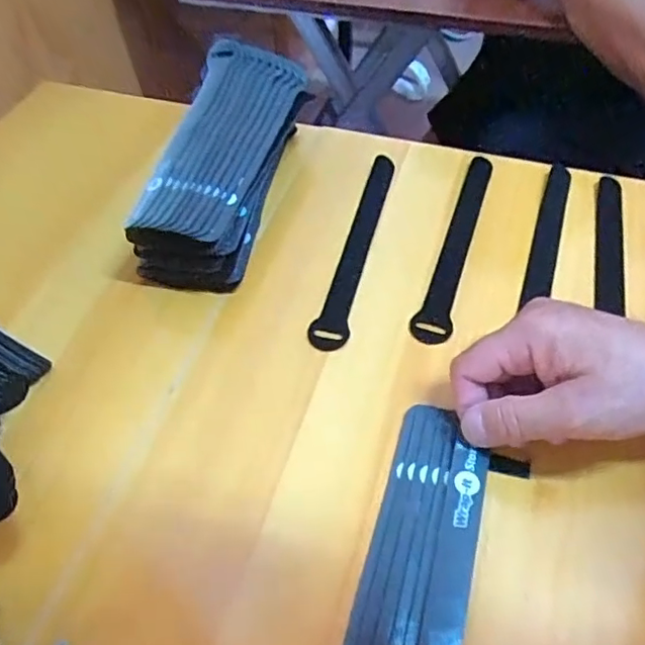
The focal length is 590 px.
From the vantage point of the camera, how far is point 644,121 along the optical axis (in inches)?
24.57

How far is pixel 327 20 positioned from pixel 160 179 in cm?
44.6

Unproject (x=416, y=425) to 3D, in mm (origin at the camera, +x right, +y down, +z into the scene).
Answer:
(54, 60, 342)

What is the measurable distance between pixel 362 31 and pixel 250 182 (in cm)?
48.8

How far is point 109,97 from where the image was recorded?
56.3 centimetres

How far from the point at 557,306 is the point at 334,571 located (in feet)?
0.60

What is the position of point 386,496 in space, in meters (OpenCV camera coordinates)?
(0.035, 0.094, 0.318)

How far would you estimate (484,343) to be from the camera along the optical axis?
319mm

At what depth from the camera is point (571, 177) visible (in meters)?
0.47

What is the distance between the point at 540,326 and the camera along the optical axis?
302 mm

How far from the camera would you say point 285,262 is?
1.420 feet

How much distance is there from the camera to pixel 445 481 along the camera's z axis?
31.7 centimetres

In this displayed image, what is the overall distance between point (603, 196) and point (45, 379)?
44.4 cm

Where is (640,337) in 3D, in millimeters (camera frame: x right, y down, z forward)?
(156, 7, 289)

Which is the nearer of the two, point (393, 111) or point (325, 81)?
point (325, 81)

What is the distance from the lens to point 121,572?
297 mm

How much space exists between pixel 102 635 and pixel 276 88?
0.39 m

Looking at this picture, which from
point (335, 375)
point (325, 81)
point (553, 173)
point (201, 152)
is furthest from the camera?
point (325, 81)

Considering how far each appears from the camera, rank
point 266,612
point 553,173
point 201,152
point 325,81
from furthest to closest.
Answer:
point 325,81
point 553,173
point 201,152
point 266,612

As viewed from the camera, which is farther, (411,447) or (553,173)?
(553,173)

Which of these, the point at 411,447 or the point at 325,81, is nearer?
the point at 411,447

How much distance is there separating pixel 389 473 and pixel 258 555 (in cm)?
8.3

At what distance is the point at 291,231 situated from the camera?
0.46 meters
